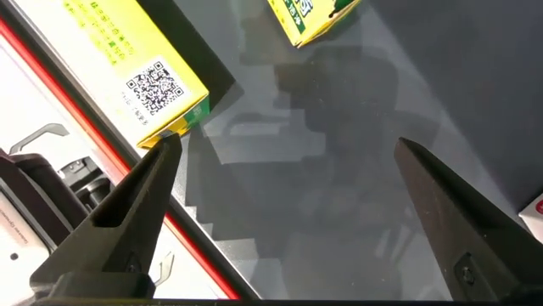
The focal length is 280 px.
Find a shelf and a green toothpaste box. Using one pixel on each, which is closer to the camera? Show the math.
Shelf: at (339, 204), depth ≈ 17.1 cm
Green toothpaste box: at (136, 68), depth ≈ 10.2 cm
Compare the depths: 10.2 < 17.1
Closer to the camera: green toothpaste box
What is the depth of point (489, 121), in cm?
17.8
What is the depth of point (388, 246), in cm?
17.8
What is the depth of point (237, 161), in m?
0.159
